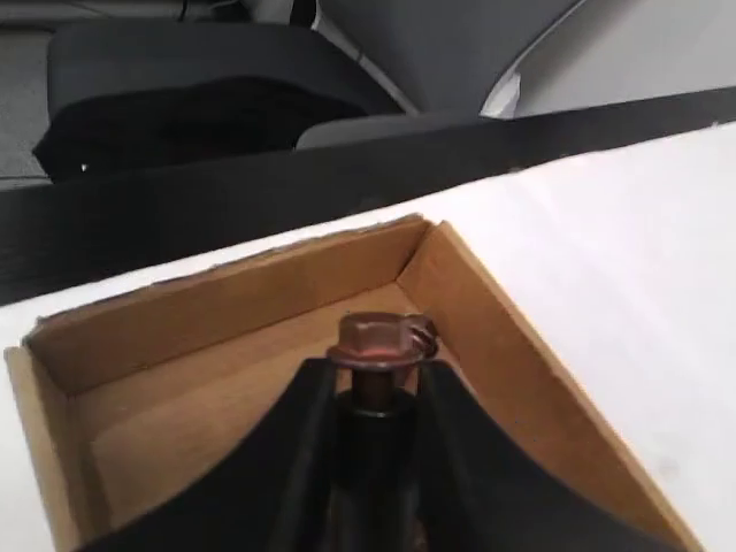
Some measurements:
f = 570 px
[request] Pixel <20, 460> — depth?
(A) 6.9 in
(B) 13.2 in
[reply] A
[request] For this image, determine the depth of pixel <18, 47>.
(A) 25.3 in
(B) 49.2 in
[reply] B
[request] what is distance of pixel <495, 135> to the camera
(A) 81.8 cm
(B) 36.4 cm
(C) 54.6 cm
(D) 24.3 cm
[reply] B
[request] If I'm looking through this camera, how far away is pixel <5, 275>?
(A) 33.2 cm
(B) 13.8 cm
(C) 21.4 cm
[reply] C
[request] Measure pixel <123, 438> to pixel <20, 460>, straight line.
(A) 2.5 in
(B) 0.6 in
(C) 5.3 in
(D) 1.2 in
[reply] D
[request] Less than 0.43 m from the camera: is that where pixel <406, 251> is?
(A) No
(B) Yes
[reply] B
